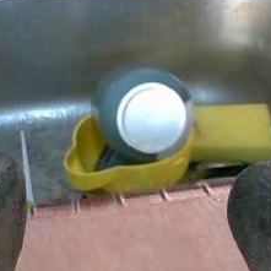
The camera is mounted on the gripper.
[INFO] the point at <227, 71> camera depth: 20.9 inches
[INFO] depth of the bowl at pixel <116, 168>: 15.6 inches
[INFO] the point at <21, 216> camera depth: 3.9 inches
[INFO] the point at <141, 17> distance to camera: 19.7 inches
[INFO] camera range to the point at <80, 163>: 16.4 inches
